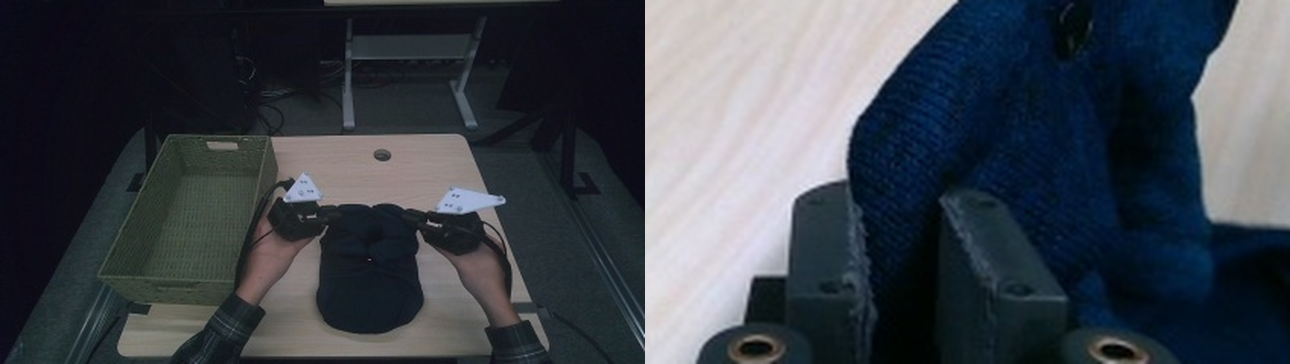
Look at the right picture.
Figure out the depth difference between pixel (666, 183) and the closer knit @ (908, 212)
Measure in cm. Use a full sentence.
Seen from the camera, pixel (666, 183) lies further off than the knit @ (908, 212) by about 20.8cm.

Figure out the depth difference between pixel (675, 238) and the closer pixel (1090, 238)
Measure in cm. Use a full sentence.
Seen from the camera, pixel (675, 238) lies further off than pixel (1090, 238) by about 15.9cm.

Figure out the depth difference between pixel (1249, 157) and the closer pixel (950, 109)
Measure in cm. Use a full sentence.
Seen from the camera, pixel (1249, 157) lies further off than pixel (950, 109) by about 26.1cm.

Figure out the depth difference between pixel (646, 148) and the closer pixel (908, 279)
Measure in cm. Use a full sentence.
Seen from the camera, pixel (646, 148) lies further off than pixel (908, 279) by about 21.8cm.

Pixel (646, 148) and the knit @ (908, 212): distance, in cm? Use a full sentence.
The real-world distance between pixel (646, 148) and the knit @ (908, 212) is approximately 26.4cm.

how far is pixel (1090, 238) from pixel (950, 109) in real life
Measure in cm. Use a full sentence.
A string stretched from pixel (950, 109) to pixel (1090, 238) would measure 4.1cm.

